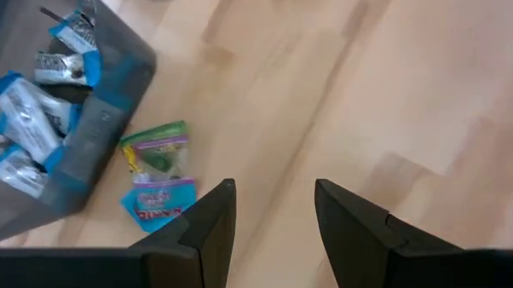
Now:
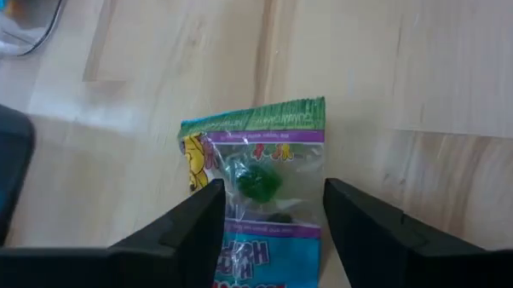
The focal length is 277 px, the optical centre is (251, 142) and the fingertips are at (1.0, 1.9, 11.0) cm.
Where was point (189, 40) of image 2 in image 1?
[286, 47]
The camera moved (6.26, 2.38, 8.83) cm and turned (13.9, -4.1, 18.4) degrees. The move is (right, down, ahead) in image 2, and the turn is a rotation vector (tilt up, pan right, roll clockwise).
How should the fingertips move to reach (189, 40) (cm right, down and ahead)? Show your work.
Same point in image 1: (286, 47)
Lens distortion: small
Without the rotation = (286, 47) rotated by (-13.9, 4.1, -18.4) degrees = (284, 107)
Parallax in x = 284 − 189 = 95 px
Pixels from centre = 284 − 251 = 33 px
Depth = (focal length × move right − pixels from centre × move ahead) / parallax = (277 × 6.26 − 33 × 8.83) / 95 = (1734.02 − 291.39) / 95 = 1442.63 / 95 = 15.2 cm
Right of the camera = (x − centre x) × depth / focal length = (189 − 251) × 15.2 / 277 = -3.4 cm
Down from the camera = (y − centre y) × depth / focal length = (40 − 142) × 15.2 / 277 = -5.6 cm
From the fingertips = (right, down, depth) − fingertips = (-3.4, -5.6, 15.2) − (1.0, 1.9, 11.0) = (-4.4, -7.5, 4.2) cm
Is that point where the fingertips would close? no
